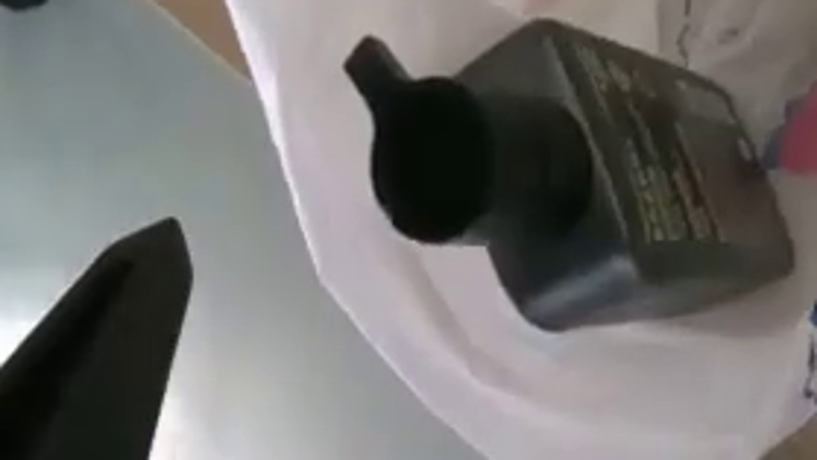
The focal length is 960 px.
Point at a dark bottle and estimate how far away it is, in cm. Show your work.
Location: (619, 183)
Opposite edges: (550, 18), (590, 325)
Size in the image = √((590 − 550)² + (325 − 18)²) = 310 px
Real size ≈ 6.6 cm
Depth = focal length × real size / size in the image = 960 × 6.6 / 310 = 20.4 cm
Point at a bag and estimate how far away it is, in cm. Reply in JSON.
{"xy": [308, 10], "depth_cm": 18.7}
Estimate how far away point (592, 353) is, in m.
0.236
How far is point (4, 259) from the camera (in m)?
2.181
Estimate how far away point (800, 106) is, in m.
0.262
